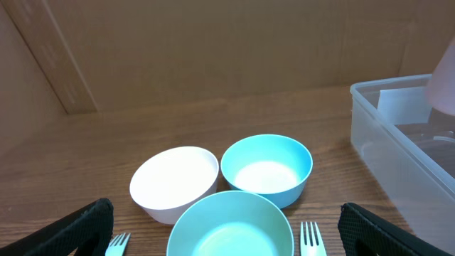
<question>I'm teleoperating. How do I nudge the gripper in its own frame to get to the fork @ (x=117, y=244) (meters)? Roughly is fine.</question>
<answer>left: 0.13 metres, down: 0.17 metres, forward: 0.11 metres</answer>
<question>How much reach is still needed along the approach axis to get level with the teal cup @ (x=267, y=160) (meters)? Roughly is fine.</question>
<answer>0.24 metres</answer>
<question>gripper pushed 0.05 metres where it points... still short of the green bowl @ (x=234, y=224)?</question>
<answer>yes</answer>
<question>In this wrist-cam shot, is the teal cup @ (x=267, y=160) on the left or the right side of the fingers?</question>
<answer>right</answer>
